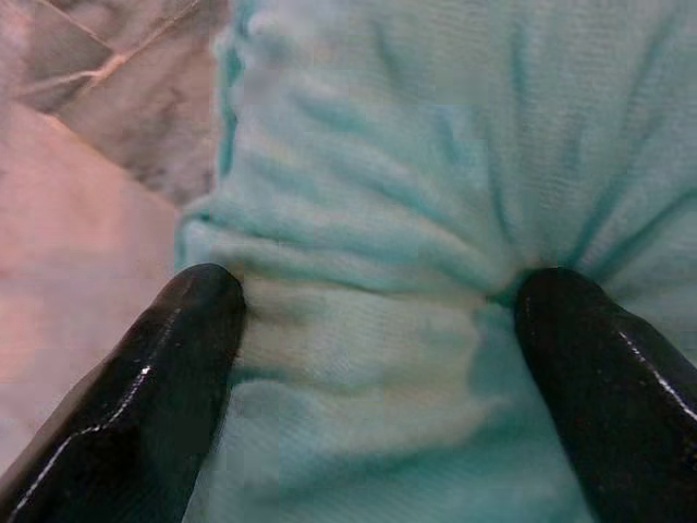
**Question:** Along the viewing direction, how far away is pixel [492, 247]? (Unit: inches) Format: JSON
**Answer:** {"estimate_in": 3.6}

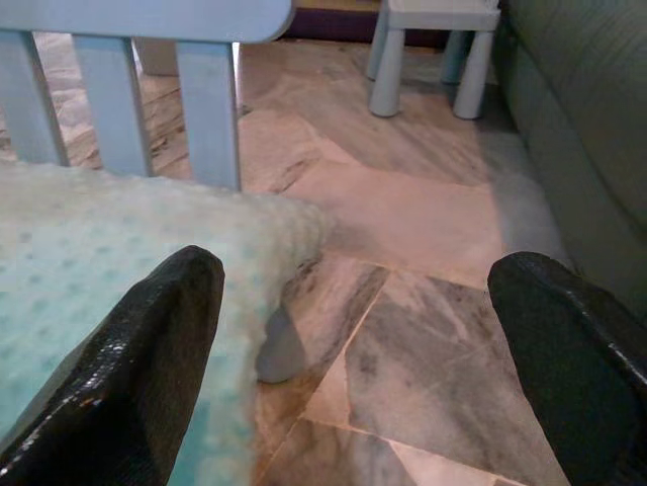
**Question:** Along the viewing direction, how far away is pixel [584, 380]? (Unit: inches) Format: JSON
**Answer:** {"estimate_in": 2.7}

